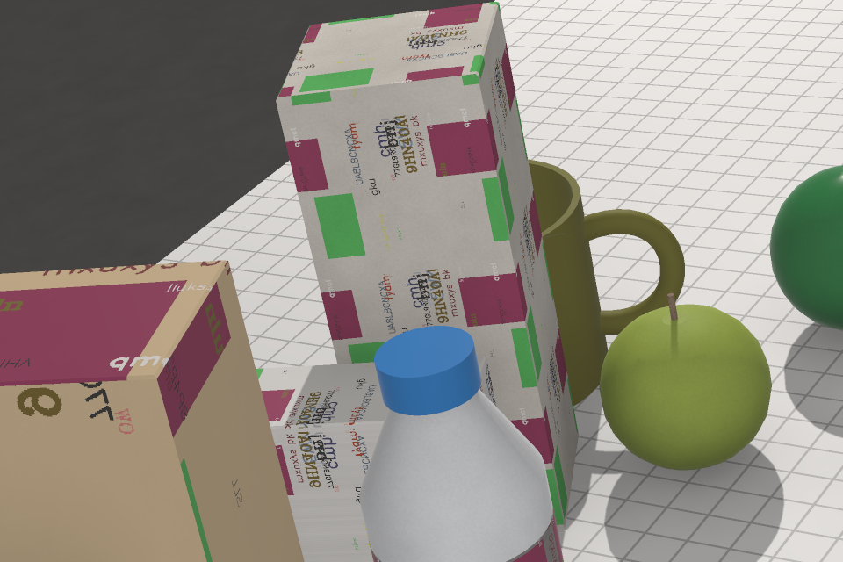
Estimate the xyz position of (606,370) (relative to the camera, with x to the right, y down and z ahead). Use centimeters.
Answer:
(6.9, 3.3, 90.1)

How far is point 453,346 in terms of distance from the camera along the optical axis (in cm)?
71.6

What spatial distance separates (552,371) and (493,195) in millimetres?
98

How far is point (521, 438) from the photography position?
2.401 feet

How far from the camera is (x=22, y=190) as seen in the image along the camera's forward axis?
10.488 ft

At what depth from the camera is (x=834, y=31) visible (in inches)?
49.27

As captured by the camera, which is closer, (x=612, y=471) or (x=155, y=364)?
(x=155, y=364)

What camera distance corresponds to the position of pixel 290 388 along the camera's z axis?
847mm

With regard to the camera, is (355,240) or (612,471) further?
(612,471)

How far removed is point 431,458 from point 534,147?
499 millimetres

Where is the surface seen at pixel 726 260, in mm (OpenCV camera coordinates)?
(132, -9, 1053)

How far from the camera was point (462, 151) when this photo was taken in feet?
2.699

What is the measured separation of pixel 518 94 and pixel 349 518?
0.461 meters

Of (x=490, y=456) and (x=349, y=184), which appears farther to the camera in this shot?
(x=349, y=184)

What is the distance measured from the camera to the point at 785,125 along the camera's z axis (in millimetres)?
1163

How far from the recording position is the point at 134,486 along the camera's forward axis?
0.623m

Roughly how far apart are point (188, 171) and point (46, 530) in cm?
252.8

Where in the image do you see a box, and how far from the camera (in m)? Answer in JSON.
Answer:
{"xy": [429, 205], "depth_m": 0.834}
